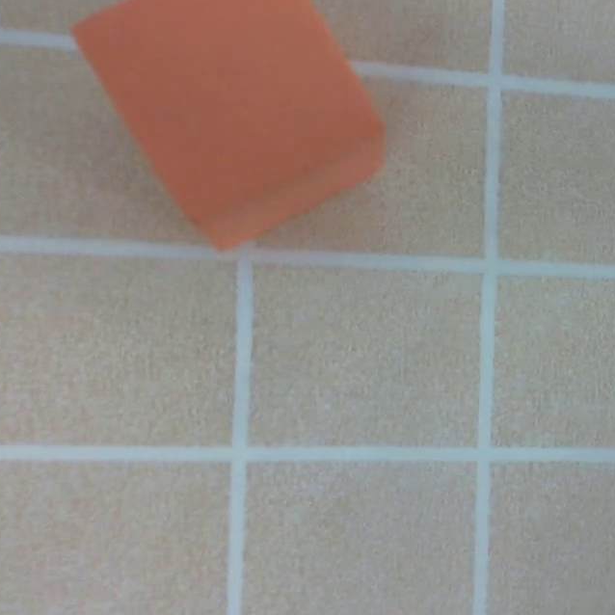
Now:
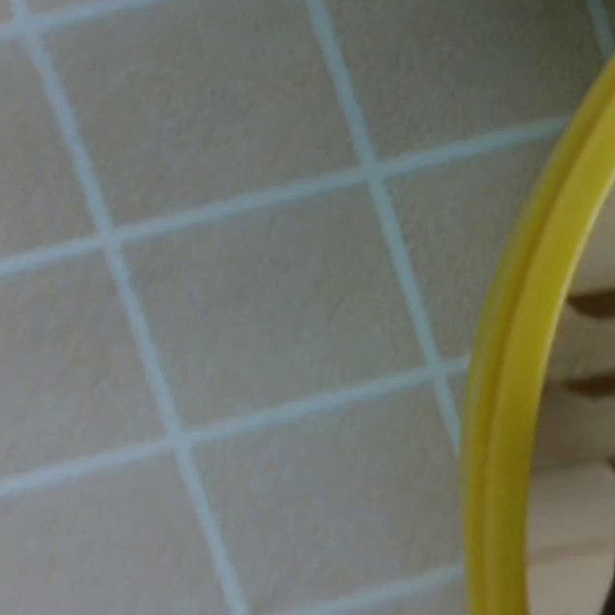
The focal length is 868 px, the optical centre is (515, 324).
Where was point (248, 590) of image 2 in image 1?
out of view
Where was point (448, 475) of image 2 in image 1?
out of view
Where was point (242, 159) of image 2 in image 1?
out of view
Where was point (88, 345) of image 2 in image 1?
out of view
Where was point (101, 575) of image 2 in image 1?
out of view
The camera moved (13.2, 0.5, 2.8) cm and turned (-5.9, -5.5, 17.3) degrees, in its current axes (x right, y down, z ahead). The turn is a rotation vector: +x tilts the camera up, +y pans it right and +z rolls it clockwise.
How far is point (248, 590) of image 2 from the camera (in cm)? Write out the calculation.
In image 1: out of view, so can't triangulate
Estimated depth ≈ 17.0 cm
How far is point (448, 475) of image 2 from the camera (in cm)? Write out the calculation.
In image 1: out of view, so can't triangulate
Estimated depth ≈ 17.2 cm
